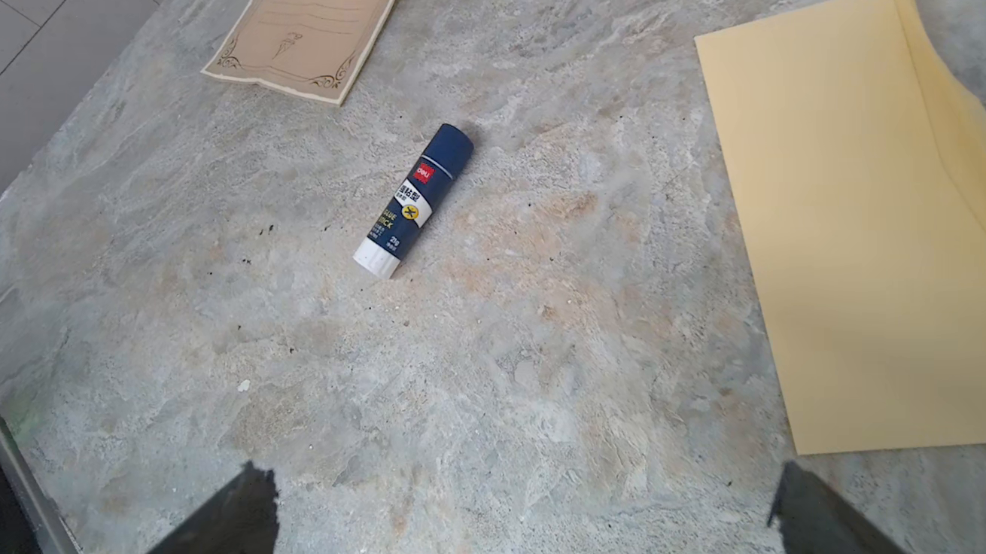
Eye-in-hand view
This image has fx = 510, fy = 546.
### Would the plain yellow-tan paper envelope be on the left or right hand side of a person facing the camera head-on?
Left

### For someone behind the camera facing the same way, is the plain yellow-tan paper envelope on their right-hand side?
Yes

